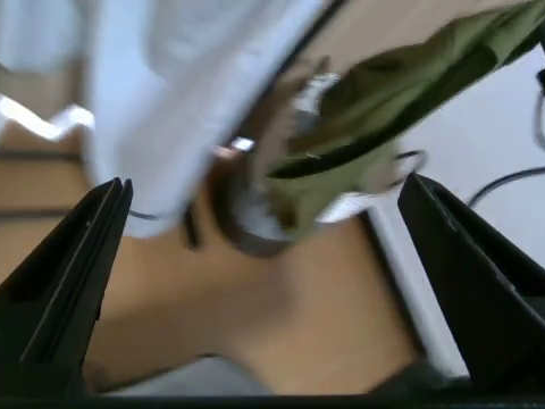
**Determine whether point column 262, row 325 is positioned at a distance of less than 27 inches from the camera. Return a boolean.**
false

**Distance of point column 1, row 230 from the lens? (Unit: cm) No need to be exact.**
74 centimeters

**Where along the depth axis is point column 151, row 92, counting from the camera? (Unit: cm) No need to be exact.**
53 centimeters

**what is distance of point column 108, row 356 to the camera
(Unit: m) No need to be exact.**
0.76 meters

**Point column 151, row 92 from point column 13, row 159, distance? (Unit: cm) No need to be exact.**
52 centimeters

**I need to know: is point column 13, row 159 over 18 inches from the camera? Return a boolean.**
true

